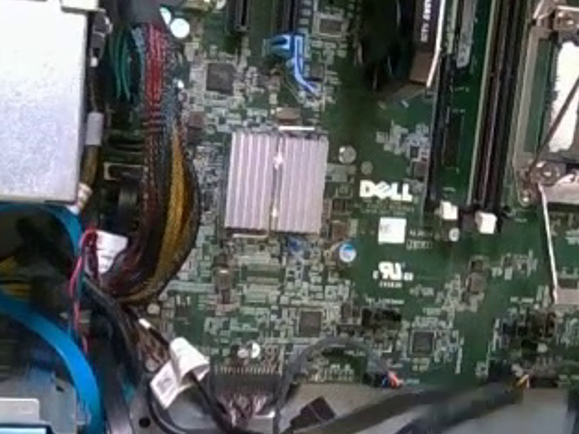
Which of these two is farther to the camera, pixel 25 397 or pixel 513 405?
pixel 513 405

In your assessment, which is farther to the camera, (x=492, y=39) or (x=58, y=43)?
(x=492, y=39)

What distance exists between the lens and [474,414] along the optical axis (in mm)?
371

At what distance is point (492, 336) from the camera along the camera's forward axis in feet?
1.217

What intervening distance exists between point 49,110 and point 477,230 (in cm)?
23.0

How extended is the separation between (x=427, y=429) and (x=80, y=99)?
259mm

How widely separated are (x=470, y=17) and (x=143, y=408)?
225 mm

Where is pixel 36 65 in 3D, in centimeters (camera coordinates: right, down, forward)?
(-5.7, -3.4, 16.3)

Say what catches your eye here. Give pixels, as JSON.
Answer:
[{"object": "blue wire", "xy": [54, 327]}]

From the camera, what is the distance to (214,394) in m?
0.325

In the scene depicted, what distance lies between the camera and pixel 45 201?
0.543 ft

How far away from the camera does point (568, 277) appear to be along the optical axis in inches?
14.98

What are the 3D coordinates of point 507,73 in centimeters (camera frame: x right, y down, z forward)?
(9.7, -6.4, 35.2)

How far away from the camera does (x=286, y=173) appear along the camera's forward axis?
32.4cm

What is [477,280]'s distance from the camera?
14.33 inches

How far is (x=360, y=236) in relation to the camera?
0.345m

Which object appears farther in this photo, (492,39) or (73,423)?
(492,39)

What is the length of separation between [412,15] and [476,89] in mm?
71
